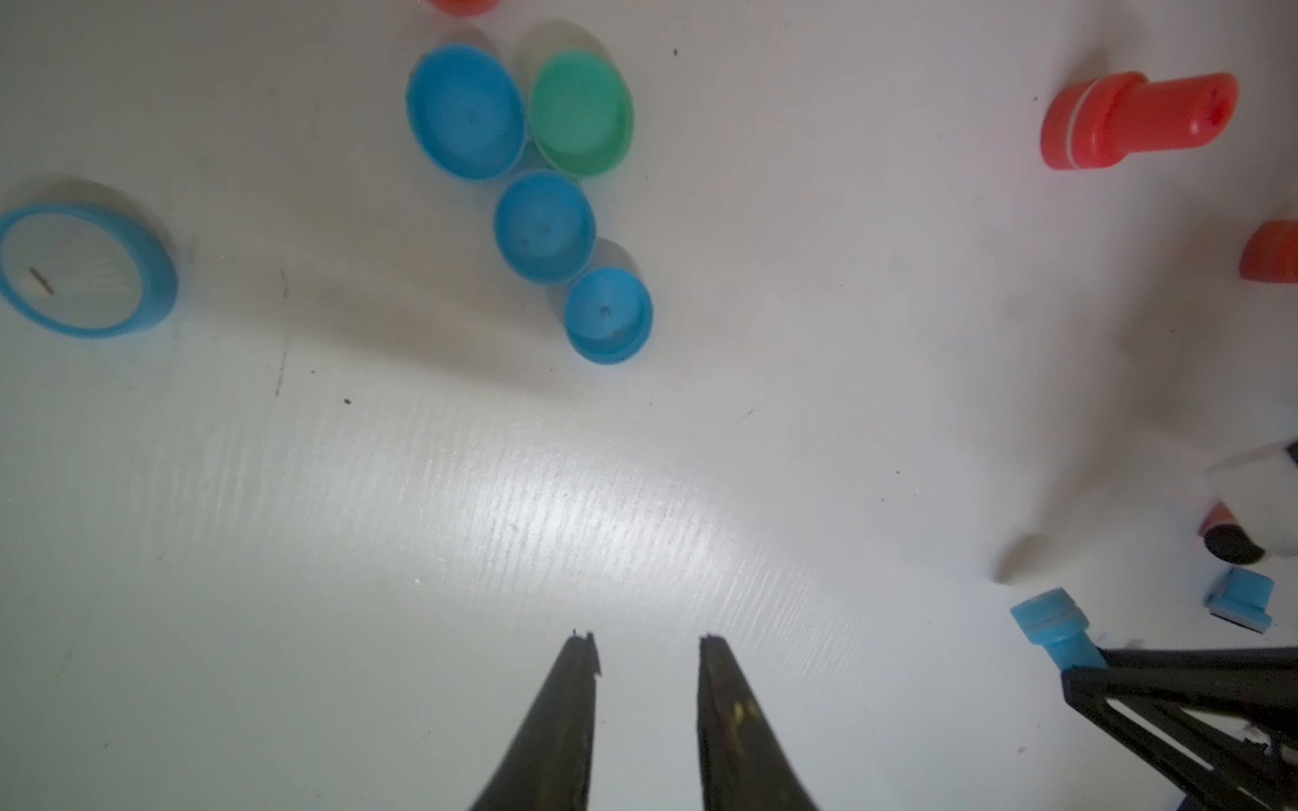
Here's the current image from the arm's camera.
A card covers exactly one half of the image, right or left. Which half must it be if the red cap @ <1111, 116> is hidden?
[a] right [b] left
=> [a] right
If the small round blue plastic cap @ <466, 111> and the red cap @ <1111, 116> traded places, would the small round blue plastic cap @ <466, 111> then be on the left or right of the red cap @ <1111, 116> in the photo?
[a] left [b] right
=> [b] right
